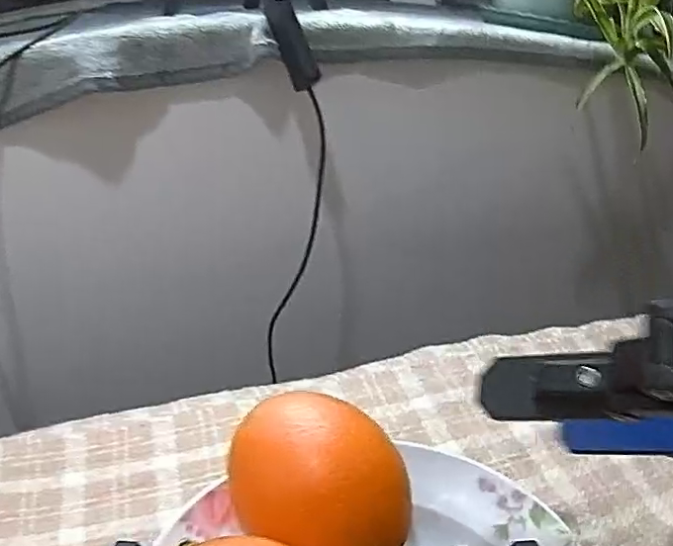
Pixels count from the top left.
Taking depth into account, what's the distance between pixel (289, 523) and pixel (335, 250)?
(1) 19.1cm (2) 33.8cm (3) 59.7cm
2
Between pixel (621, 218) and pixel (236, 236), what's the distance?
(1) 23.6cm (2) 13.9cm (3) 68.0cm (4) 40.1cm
4
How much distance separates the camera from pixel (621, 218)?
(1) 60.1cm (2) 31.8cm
1
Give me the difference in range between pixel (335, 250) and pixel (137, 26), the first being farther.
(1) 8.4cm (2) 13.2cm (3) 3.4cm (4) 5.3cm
2
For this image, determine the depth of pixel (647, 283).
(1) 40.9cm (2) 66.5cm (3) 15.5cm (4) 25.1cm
2
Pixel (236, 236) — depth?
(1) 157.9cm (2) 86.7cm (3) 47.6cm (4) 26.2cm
3
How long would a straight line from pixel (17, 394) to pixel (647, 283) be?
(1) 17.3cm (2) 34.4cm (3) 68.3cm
3
